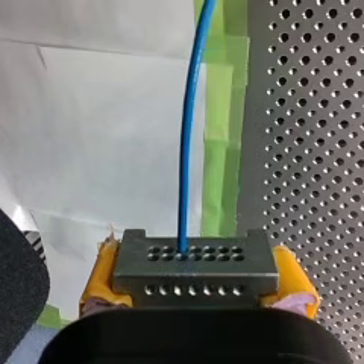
range the surface at (16, 185) to the surface at (278, 239) - 15in
depth of the surface at (73, 310) - 29in
the surface at (278, 239) camera range - 21in
the surface at (175, 59) depth estimate - 18in
spatial distance the surface at (301, 53) to the surface at (73, 310) - 21in
the surface at (126, 112) depth (from camera) - 20in
the surface at (175, 59) to the surface at (170, 147) dist - 4in
the surface at (170, 147) camera range - 21in
